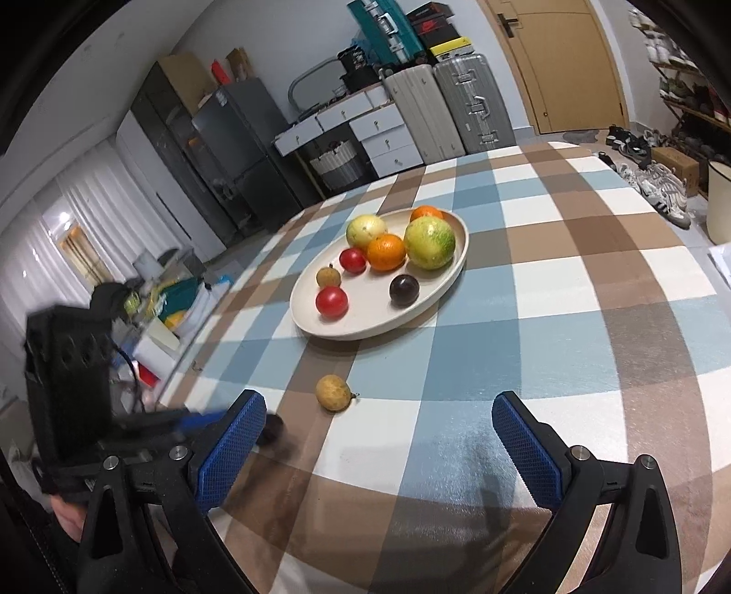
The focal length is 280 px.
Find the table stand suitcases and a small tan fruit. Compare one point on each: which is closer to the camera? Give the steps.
Table stand suitcases: at (473, 108), depth ≈ 144.3 cm
Small tan fruit: at (335, 392), depth ≈ 21.4 cm
Compare the depths: 21.4 < 144.3
Closer to the camera: small tan fruit
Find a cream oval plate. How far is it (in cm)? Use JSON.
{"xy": [368, 310], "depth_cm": 29.8}
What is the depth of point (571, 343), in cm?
17.3
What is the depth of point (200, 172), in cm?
247.3
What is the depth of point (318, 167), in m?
2.16
